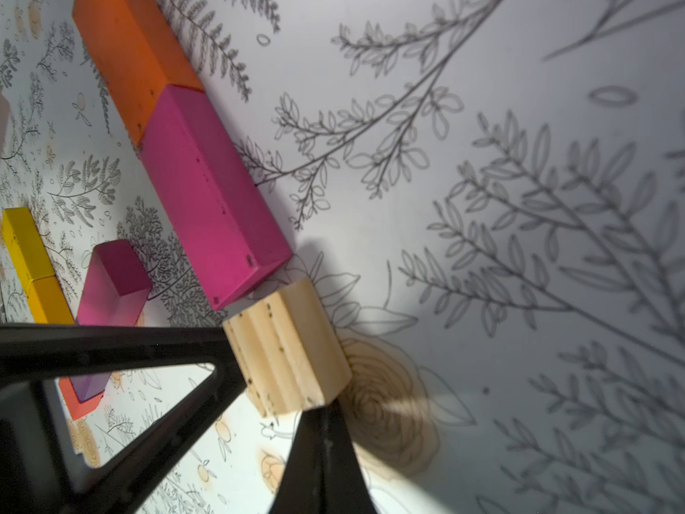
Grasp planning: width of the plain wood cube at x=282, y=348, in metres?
Close to 0.03 metres.

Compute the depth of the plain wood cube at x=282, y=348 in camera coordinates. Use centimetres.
Approximately 8 centimetres.

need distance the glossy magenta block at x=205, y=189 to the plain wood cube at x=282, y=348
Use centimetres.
My estimate is 5 centimetres.

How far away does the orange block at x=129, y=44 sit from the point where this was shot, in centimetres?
Around 10 centimetres.

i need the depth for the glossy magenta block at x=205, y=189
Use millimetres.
Looks like 90 millimetres.

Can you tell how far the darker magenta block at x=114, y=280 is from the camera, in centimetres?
Roughly 14 centimetres.

